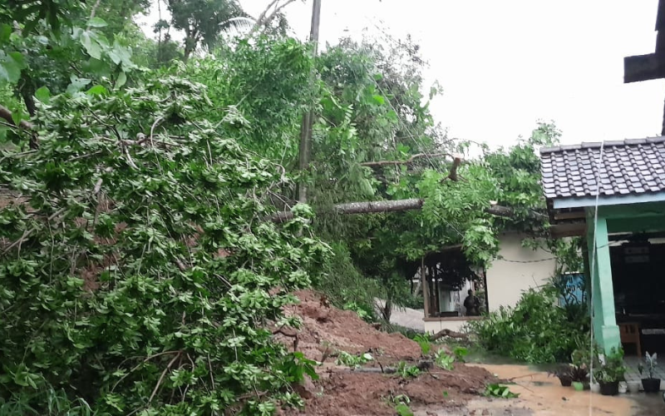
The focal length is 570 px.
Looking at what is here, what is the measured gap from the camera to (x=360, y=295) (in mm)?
11539

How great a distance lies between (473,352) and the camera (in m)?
10.8

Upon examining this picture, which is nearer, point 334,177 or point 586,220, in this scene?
point 586,220

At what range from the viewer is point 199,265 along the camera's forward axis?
414cm

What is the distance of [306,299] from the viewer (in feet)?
34.1

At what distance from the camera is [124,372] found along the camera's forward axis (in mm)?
3906

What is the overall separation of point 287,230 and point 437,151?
10.3 m

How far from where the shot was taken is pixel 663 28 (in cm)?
279

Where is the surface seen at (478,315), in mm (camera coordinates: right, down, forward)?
(3626, 2676, 14141)

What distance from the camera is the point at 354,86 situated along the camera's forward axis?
11102mm

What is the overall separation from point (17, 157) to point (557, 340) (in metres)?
8.43

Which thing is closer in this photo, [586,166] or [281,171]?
[281,171]

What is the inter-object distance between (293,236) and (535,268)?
9254mm

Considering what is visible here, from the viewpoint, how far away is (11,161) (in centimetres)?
411

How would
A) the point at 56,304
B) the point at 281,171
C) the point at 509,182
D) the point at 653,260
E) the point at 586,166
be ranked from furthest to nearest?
the point at 509,182 > the point at 653,260 > the point at 586,166 > the point at 281,171 > the point at 56,304

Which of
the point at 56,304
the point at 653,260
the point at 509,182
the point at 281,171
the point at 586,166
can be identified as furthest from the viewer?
the point at 509,182

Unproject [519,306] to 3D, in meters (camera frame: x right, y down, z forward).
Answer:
(3.63, 1.92, 11.08)

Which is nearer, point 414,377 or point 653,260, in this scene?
point 414,377

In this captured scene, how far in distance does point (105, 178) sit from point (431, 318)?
10582mm

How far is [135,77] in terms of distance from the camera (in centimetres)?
768

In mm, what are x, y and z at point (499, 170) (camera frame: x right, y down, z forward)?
(3678, -831, 12492)

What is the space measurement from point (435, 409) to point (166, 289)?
304cm

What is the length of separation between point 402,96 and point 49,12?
11.5m
